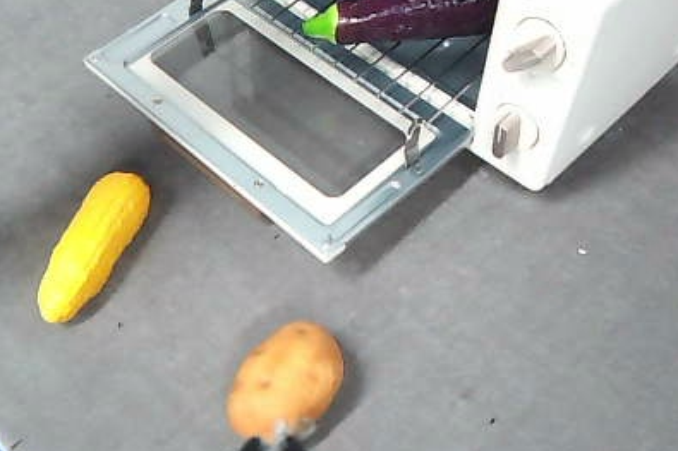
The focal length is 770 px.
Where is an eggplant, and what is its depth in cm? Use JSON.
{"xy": [454, 4], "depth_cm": 55.4}
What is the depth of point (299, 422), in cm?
49.8
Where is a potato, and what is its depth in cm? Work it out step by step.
Position in the image: (289, 378)
Edges: (247, 436), (327, 329)
Size in pixels = √((327 − 247)² + (436 − 329)²) = 134 px
Real size ≈ 9.0 cm
Depth = focal length × real size ÷ size in pixels = 770 × 9.0 ÷ 134 = 51.7 cm
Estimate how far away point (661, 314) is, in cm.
55.4
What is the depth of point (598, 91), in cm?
52.2
